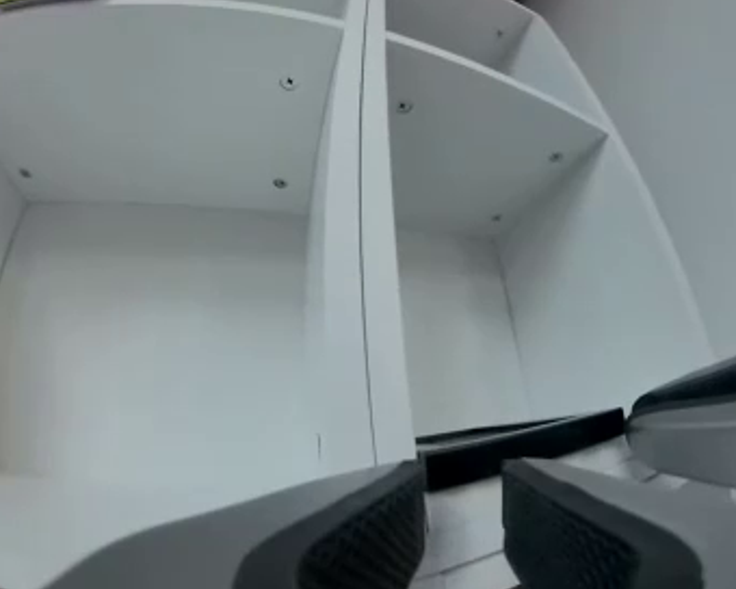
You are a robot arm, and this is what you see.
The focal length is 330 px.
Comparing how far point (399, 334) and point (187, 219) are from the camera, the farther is point (187, 219).
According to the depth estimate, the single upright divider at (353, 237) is 0.141m from the camera.
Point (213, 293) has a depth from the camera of 0.369m.
